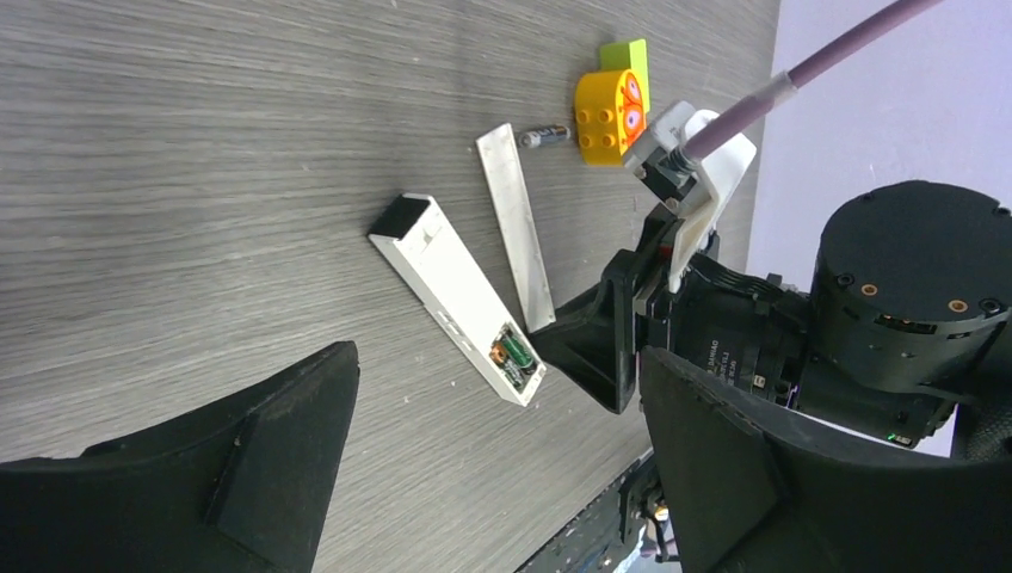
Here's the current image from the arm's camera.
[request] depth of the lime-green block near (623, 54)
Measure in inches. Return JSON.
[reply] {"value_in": 13.7}
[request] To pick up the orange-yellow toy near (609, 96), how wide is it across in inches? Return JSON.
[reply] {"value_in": 1.9}
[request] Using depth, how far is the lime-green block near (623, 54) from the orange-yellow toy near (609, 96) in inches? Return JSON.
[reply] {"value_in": 1.7}
